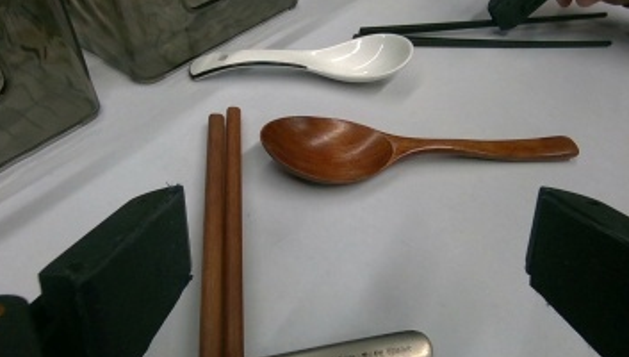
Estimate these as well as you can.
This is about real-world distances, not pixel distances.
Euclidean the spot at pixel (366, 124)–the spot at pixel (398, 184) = 5 centimetres
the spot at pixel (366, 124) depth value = 22 centimetres
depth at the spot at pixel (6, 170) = 17 centimetres
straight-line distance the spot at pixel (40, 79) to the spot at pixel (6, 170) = 4 centimetres
